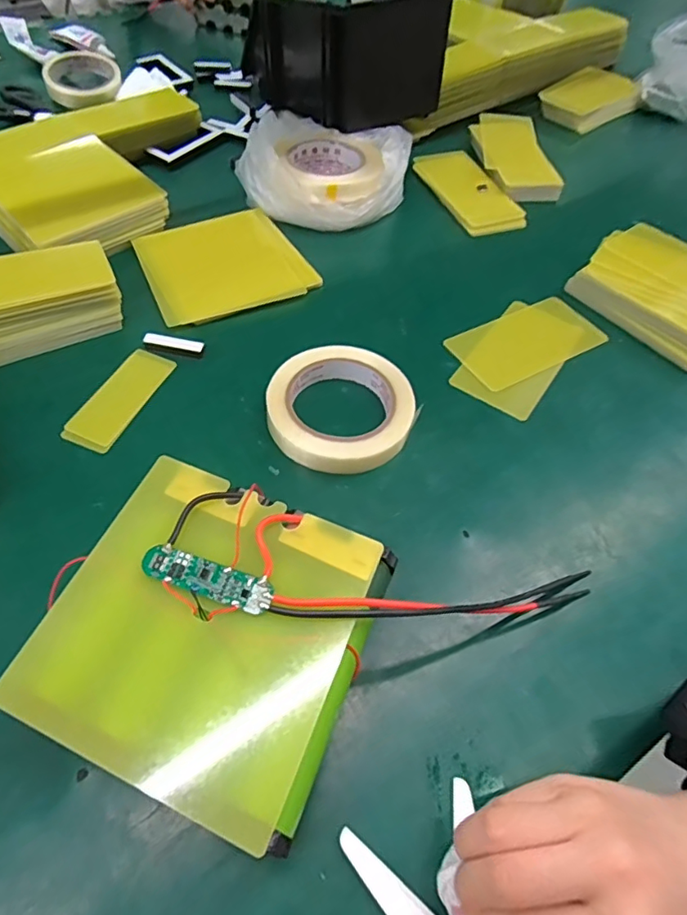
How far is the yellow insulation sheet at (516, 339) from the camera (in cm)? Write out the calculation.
Endpoints: (444, 345), (607, 338)
True size ~ 14.7 cm
Apparent size = sqrt((607 - 444)**2 + (345 - 338)**2) = 163 px
Focal length ~ 530 px
Depth = focal length * true size / apparent size = 530 * 14.7 / 163 = 47.8 cm
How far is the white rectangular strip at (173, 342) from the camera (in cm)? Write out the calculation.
Endpoints: (143, 337), (204, 349)
True size ~ 5.4 cm
Apparent size = sqrt((204 - 143)**2 + (349 - 337)**2) = 62 px
Depth = focal length * true size / apparent size = 530 * 5.4 / 62 = 46.2 cm
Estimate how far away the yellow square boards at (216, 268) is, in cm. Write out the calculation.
Endpoints: (149, 286), (294, 246)
True size ~ 15.0 cm
Apparent size = sqrt((294 - 149)**2 + (286 - 246)**2) = 150 px
Depth = focal length * true size / apparent size = 530 * 15.0 / 150 = 53.0 cm
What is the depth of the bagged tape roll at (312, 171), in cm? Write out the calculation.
Endpoints: (235, 162), (404, 185)
True size ~ 18.7 cm
Apparent size = sqrt((404 - 235)**2 + (185 - 162)**2) = 171 px
Depth = focal length * true size / apparent size = 530 * 18.7 / 171 = 58.0 cm
